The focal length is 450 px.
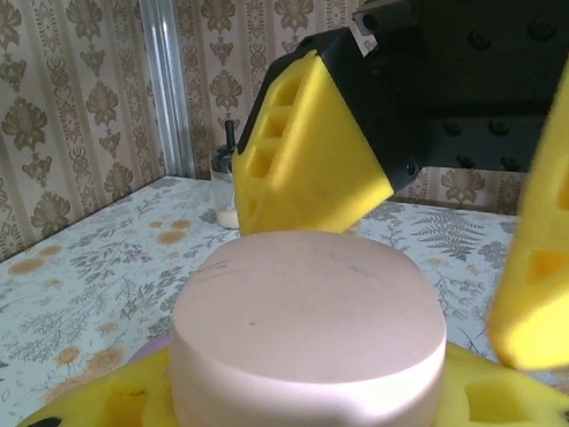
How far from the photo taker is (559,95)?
7.4 cm

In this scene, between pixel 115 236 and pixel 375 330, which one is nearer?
pixel 375 330

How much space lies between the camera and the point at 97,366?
0.412 metres

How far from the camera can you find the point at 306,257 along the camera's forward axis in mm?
75

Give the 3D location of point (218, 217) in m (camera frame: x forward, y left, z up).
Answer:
(0.658, 0.095, -0.005)

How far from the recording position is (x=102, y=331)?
456 millimetres

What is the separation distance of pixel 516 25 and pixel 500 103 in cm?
2.6

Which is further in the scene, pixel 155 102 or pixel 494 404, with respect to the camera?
pixel 155 102

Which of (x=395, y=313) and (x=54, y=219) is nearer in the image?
(x=395, y=313)

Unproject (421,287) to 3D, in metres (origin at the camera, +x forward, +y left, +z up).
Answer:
(0.068, -0.021, -0.011)

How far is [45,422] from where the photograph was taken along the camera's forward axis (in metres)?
0.062

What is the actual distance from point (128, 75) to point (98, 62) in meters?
0.066

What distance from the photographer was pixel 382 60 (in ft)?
0.500

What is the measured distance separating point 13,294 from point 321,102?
0.525 metres

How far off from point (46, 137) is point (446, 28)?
660 mm

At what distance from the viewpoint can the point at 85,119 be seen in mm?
711

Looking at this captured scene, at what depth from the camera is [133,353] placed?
0.424m

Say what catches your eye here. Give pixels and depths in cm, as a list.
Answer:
- closed pink charging case (305, 337): 5.5 cm
